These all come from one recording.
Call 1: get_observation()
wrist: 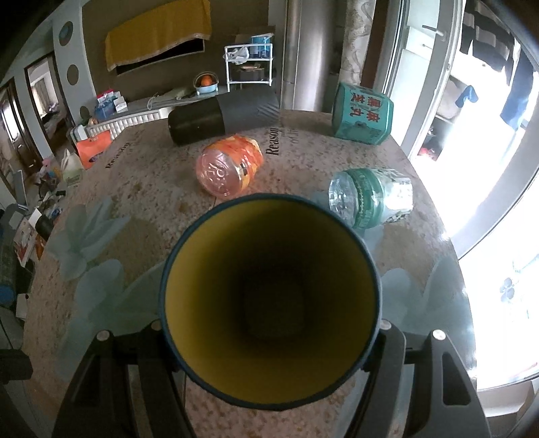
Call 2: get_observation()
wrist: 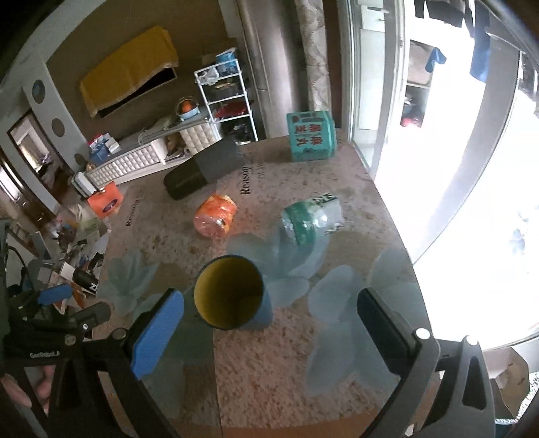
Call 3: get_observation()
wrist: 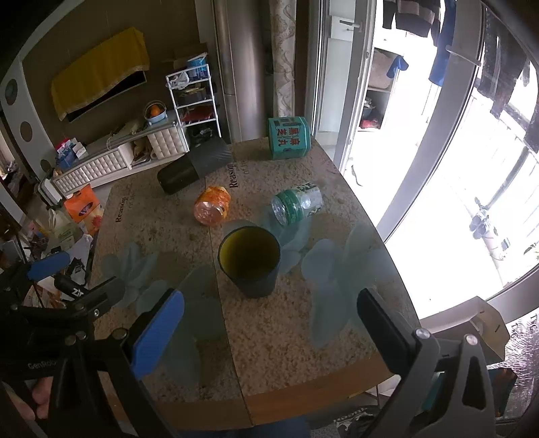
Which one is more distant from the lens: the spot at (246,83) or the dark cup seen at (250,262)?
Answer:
spot at (246,83)
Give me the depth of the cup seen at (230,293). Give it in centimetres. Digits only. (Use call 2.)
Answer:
26
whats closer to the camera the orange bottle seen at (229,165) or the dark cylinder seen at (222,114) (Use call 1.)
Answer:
orange bottle
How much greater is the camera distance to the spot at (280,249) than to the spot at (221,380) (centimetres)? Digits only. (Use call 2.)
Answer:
10
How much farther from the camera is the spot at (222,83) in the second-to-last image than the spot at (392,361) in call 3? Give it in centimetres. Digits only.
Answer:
116
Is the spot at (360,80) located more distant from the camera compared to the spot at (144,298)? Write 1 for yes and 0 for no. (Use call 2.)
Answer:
1
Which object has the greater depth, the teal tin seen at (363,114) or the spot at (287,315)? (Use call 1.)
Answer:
teal tin seen at (363,114)
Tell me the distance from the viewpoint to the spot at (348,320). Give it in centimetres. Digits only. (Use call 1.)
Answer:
8
